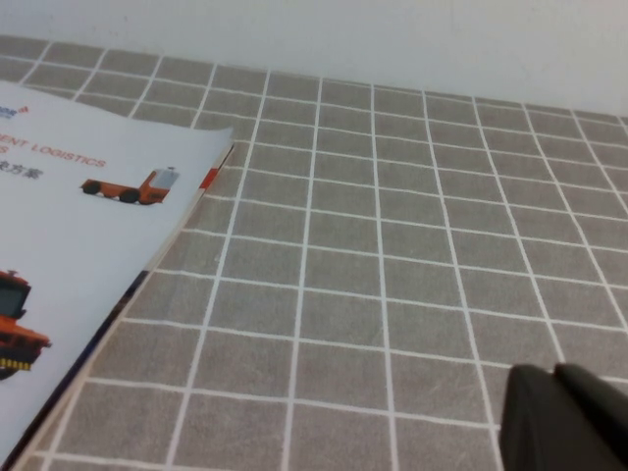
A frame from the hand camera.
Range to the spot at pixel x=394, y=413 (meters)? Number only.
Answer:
0.282
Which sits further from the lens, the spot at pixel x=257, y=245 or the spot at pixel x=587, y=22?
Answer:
spot at pixel x=587, y=22
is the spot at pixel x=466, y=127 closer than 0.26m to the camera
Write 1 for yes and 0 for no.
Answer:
0
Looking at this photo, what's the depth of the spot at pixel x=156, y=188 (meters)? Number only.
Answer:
0.385
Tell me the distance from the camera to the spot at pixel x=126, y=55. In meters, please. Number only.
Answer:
0.517
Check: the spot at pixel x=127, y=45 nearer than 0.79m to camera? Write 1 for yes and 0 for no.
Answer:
1
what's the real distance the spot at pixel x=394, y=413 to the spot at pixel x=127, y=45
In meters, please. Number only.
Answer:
0.402
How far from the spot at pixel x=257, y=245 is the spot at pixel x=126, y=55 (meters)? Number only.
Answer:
0.263
